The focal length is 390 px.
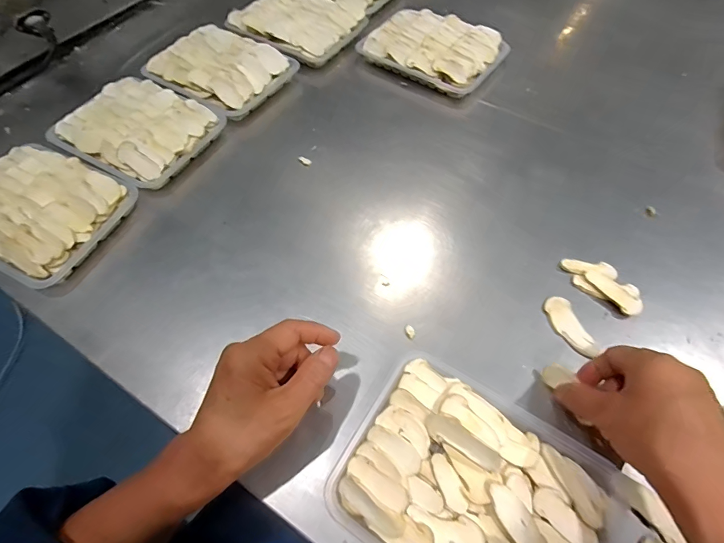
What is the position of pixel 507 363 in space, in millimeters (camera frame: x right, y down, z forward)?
(218, 137, 579)

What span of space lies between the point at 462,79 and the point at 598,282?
0.30 meters

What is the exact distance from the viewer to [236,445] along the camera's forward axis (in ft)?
0.77

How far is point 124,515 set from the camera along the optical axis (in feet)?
0.81

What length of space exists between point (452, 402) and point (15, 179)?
1.555ft

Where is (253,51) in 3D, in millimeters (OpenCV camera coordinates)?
(-141, -285, 500)

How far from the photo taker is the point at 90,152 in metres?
0.45

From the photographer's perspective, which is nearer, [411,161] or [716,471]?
[716,471]

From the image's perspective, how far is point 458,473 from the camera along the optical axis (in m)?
0.28

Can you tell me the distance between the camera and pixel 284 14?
0.56 metres

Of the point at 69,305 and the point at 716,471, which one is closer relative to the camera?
the point at 716,471

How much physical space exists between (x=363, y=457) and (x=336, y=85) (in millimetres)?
456

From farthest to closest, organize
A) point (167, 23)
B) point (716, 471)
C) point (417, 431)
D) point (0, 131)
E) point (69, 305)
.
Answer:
point (167, 23)
point (0, 131)
point (69, 305)
point (417, 431)
point (716, 471)

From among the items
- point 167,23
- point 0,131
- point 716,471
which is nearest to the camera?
point 716,471

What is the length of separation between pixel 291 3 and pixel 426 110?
27.8cm

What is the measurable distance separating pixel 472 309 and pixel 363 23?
457mm

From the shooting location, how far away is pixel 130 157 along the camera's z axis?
42.2 cm

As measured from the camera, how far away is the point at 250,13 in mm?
574

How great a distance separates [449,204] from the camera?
556mm

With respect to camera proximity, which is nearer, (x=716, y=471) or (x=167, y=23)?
(x=716, y=471)

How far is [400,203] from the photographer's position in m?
0.54

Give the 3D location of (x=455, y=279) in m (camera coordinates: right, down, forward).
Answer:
(0.141, 0.012, 0.584)

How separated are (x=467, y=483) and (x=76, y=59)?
2.461 feet
